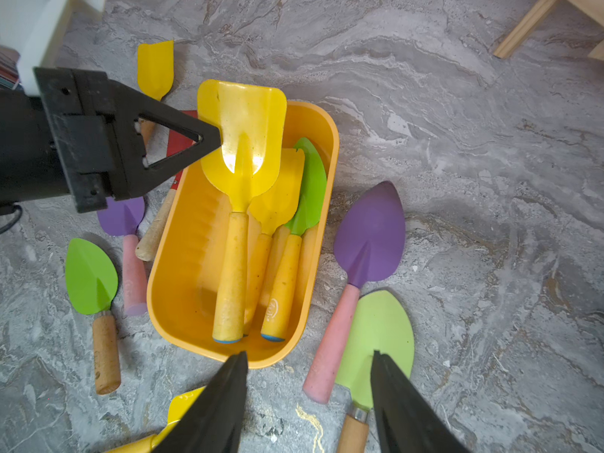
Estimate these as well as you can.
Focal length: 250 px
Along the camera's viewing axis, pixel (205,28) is 43.2 centimetres out.
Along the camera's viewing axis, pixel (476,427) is 22.4 centimetres out.
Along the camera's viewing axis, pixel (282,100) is 21.1 centimetres out.
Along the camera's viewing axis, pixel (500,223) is 25.6 centimetres out.
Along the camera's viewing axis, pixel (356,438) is 22.6 centimetres out.
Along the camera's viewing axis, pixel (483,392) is 22.8 centimetres out.
